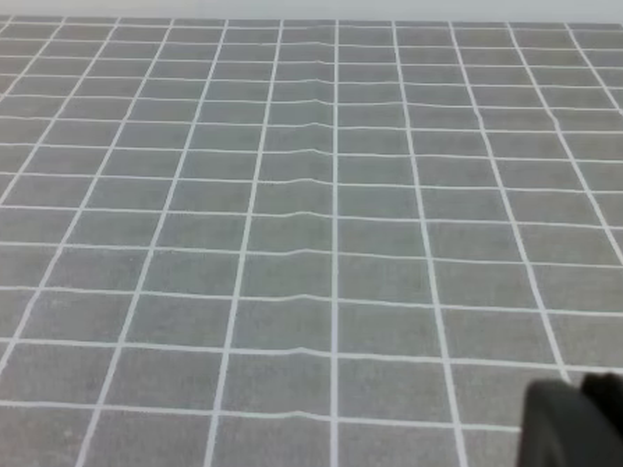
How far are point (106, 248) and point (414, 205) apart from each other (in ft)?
0.563

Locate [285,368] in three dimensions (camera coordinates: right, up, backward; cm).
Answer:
(-1.1, -5.8, -36.0)

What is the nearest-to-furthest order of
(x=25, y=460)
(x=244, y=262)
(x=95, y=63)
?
(x=25, y=460), (x=244, y=262), (x=95, y=63)

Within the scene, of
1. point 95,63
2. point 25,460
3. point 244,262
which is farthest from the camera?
point 95,63

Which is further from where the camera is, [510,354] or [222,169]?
[222,169]

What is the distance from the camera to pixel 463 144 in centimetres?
54.7

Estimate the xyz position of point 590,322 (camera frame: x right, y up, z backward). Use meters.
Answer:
(0.126, -0.041, -0.396)

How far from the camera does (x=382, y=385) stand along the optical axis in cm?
35.4

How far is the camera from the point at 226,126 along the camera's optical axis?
56.1 centimetres

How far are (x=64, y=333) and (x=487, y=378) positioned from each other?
7.31 inches

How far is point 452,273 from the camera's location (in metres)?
0.424

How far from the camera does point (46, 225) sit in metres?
0.451

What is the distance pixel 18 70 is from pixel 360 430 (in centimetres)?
43.6

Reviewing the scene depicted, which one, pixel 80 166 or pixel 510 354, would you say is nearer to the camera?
pixel 510 354

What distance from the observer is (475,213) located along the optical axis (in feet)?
1.556

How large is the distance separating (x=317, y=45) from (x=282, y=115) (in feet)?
0.441

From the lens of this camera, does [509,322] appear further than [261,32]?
No

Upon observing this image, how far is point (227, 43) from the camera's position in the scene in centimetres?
69.0

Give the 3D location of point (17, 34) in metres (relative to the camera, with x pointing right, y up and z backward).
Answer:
(-0.245, 0.166, -0.702)

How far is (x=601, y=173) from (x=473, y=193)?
3.24 inches

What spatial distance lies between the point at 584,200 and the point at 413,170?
9.7 centimetres

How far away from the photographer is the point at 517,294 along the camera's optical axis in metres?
0.412

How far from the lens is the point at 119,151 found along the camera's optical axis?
52.8 cm
